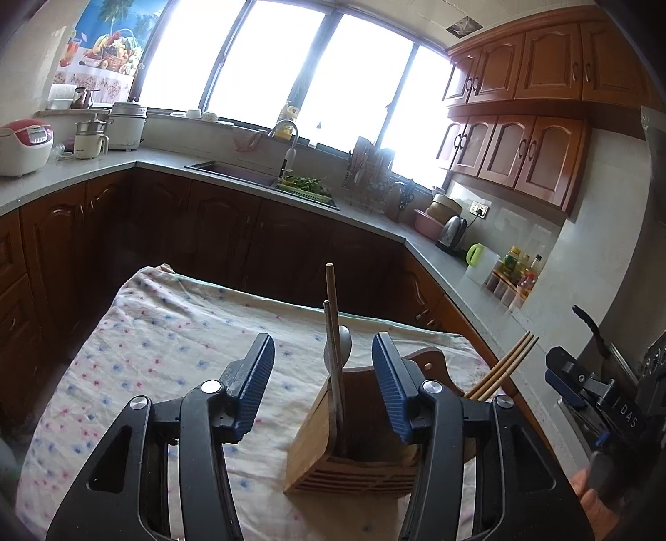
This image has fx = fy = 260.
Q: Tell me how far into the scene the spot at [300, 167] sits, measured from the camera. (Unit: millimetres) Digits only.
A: 1517
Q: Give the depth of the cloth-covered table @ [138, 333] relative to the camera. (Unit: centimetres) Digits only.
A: 29.1
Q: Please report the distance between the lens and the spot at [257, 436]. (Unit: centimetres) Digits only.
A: 24.2
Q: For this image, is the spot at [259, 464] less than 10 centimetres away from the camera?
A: No
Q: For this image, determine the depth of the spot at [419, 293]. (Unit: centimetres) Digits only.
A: 98.9
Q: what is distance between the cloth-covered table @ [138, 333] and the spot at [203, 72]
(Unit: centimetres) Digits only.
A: 197.6
